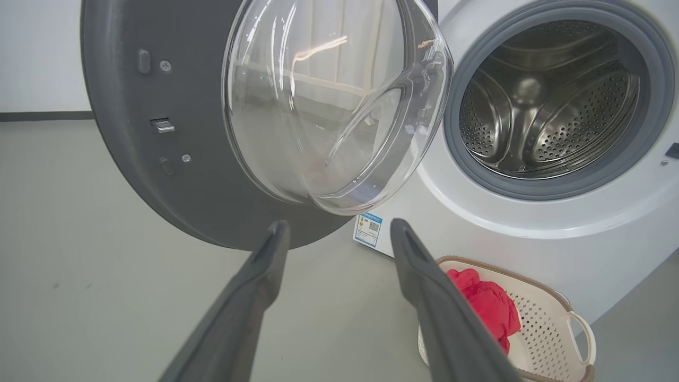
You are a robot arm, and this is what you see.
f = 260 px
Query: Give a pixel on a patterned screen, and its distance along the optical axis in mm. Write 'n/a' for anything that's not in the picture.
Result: n/a
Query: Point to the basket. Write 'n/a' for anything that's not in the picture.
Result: <552, 313>
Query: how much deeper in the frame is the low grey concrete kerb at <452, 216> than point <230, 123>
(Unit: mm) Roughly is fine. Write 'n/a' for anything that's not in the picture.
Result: n/a
